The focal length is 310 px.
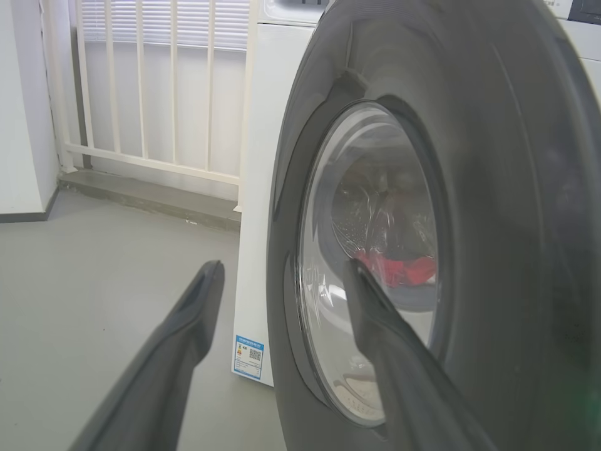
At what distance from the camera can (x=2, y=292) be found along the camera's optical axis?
33.84 inches

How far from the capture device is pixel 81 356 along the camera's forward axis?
2.264ft

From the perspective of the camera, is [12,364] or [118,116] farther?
[118,116]

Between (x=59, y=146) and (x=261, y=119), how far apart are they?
5.522 ft

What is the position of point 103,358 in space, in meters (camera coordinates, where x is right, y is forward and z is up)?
(-0.482, 0.696, -0.327)

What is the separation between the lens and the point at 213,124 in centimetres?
138.0

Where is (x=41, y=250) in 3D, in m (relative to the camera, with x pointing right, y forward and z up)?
(-1.030, 1.127, -0.097)

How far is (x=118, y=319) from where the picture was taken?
0.831 metres

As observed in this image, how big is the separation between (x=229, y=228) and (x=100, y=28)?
1.108 metres

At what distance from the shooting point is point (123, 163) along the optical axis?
1.653 m

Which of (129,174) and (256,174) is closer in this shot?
(256,174)

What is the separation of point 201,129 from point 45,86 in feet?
2.723

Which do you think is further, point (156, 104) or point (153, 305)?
point (156, 104)

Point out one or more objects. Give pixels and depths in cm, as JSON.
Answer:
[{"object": "white railing", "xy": [144, 94], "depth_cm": 142.1}]

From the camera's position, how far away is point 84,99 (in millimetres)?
1507

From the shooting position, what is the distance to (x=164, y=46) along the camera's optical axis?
131.9 centimetres

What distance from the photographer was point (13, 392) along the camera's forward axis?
0.570 m

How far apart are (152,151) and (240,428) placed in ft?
4.459
